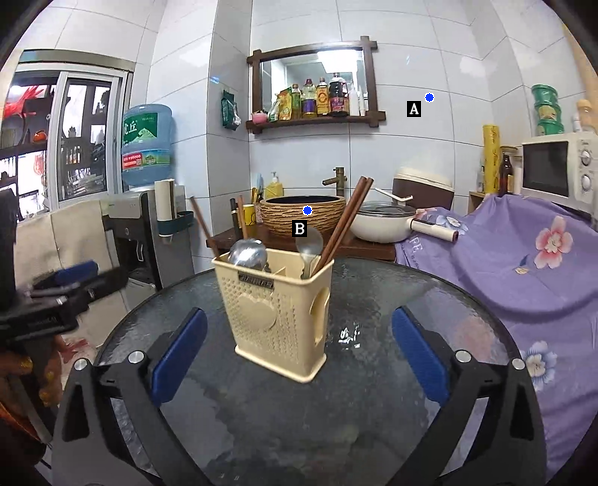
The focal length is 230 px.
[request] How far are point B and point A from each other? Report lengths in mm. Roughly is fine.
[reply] That's roughly 956mm.
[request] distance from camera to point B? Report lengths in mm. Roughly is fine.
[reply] Around 865mm.
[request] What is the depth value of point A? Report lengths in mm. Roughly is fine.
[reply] Around 923mm.
